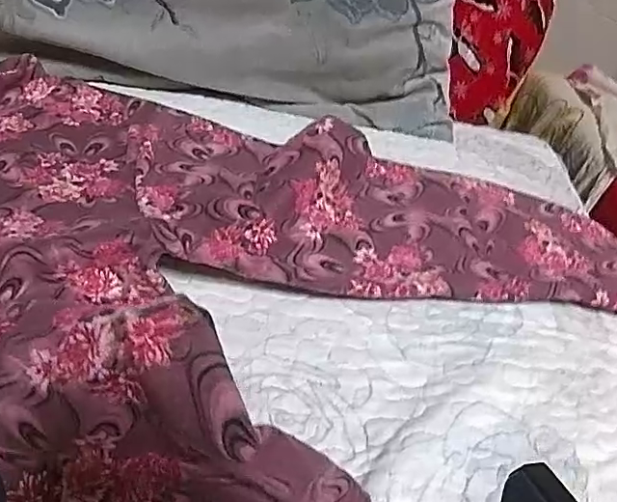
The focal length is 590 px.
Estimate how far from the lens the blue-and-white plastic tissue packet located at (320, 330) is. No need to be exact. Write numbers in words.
Not visible

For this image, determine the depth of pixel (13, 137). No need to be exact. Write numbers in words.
Fifteen inches

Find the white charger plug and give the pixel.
Not in this picture

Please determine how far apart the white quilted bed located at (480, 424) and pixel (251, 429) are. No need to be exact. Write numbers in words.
Six inches

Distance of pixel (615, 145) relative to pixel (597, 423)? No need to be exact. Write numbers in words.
Eighteen inches

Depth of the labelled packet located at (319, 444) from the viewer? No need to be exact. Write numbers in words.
Labelled packet not found

